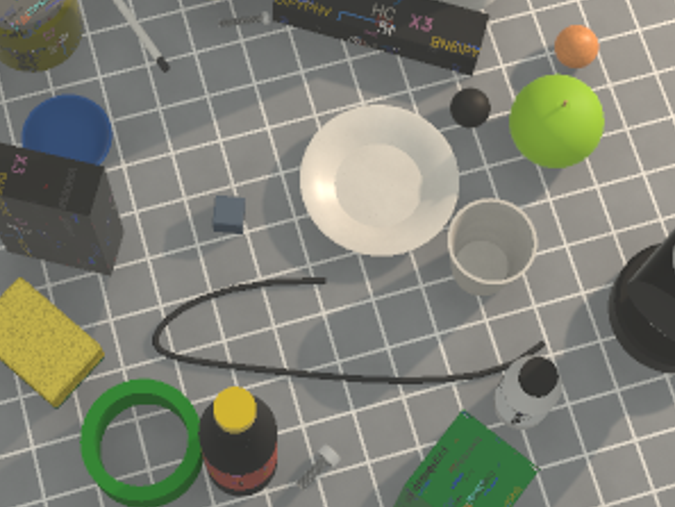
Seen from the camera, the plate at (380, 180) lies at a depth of 5 ft.
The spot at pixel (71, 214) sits 4 ft from the camera.
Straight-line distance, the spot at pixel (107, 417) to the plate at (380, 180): 1 ft.
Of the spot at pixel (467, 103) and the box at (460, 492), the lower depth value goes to the box at (460, 492).
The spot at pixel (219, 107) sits 5 ft from the camera.
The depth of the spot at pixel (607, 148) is 5 ft.
